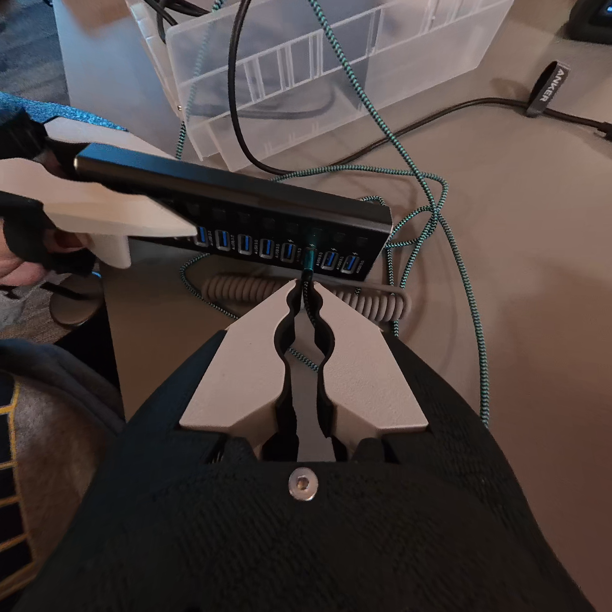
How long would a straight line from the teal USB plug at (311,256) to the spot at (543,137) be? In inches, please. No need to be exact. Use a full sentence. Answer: The estimated distance from the spot at (543,137) to the teal USB plug at (311,256) is 9 inches.
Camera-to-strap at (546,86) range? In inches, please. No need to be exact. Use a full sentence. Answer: In camera coordinates, the strap at (546,86) has a depth of 8 inches.
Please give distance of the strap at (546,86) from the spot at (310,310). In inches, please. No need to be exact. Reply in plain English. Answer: Straight-line distance, the strap at (546,86) to the spot at (310,310): 11 inches.
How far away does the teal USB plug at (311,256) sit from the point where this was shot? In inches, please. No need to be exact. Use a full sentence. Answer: The distance from the camera to the teal USB plug at (311,256) is 6 inches.
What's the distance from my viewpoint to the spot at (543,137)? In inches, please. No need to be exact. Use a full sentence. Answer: The distance from the camera to the spot at (543,137) is 9 inches.
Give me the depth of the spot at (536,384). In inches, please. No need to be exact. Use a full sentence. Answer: In camera coordinates, the spot at (536,384) has a depth of 6 inches.
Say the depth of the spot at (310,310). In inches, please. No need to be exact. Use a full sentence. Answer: The z-distance from the camera to the spot at (310,310) is 5 inches.
